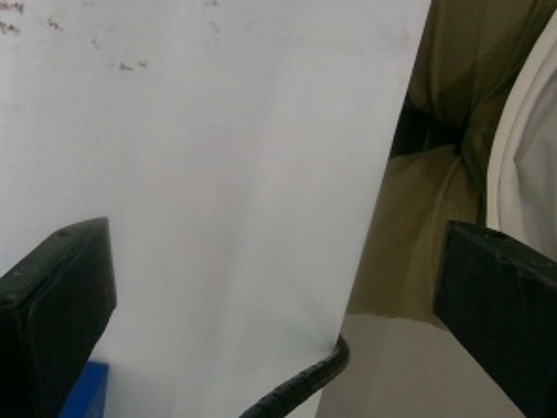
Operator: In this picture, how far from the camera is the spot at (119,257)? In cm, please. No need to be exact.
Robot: 24 cm.
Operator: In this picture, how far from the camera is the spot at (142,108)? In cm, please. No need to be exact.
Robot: 23 cm.
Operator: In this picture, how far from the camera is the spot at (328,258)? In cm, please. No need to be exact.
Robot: 26 cm.
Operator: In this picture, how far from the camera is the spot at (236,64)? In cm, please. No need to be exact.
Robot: 23 cm.
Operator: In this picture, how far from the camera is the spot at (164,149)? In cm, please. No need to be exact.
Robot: 24 cm.
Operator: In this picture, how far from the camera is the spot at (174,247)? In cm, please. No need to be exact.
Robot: 24 cm.
